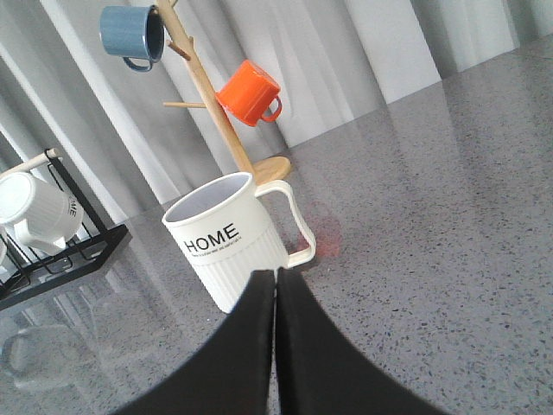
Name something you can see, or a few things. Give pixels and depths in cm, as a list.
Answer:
- cup (225, 238): 32.3 cm

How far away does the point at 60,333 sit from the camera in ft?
1.556

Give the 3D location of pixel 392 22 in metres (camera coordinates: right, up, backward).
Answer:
(0.183, 0.268, -0.658)

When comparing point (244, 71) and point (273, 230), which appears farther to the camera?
point (244, 71)

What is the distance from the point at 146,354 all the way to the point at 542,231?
1.041 ft

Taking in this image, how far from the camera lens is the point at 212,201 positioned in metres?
0.390

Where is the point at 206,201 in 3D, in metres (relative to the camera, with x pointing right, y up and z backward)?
(-0.061, -0.004, -0.389)

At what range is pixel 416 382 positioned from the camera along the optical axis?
0.226m

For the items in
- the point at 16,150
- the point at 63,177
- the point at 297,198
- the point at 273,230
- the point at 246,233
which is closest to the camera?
the point at 246,233

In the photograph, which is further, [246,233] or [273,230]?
[273,230]

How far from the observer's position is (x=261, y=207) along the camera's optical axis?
345mm

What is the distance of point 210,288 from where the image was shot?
35.4cm

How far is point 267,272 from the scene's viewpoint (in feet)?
0.360

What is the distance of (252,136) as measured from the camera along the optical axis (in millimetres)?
750

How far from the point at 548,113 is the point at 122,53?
53.0 cm

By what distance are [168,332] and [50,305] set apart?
0.887 ft

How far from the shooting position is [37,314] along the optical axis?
552mm

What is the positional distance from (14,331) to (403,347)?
495mm
